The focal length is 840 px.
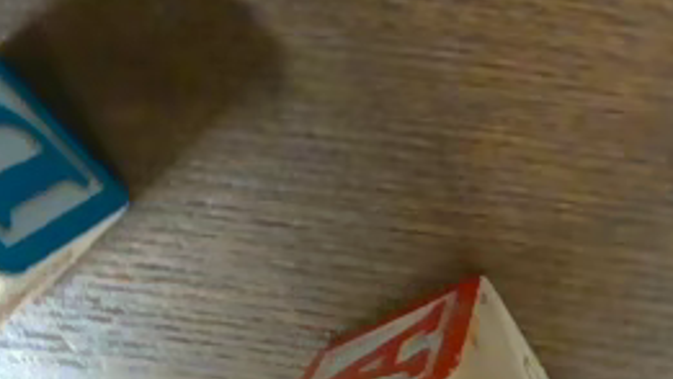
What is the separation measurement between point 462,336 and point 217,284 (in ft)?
0.153

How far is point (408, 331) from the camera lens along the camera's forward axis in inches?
4.51

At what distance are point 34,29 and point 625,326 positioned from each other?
9.6cm

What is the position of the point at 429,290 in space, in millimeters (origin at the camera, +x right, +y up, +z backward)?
(14, -15, -123)

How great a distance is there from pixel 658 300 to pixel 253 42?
6.7 cm

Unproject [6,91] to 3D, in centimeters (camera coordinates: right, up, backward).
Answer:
(-4.5, 1.4, -12.4)

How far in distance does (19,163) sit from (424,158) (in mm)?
54

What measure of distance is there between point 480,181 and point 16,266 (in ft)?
0.196

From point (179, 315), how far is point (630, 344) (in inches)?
2.72

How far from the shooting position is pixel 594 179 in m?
0.111

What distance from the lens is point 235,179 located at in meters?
0.126

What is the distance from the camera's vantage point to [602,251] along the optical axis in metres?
0.114

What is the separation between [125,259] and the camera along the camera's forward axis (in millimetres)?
136

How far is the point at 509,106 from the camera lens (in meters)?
0.111

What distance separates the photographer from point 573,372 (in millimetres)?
121

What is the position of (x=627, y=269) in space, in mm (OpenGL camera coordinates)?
(41, -11, -114)

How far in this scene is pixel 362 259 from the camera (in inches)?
4.89

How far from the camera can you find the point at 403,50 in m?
0.113
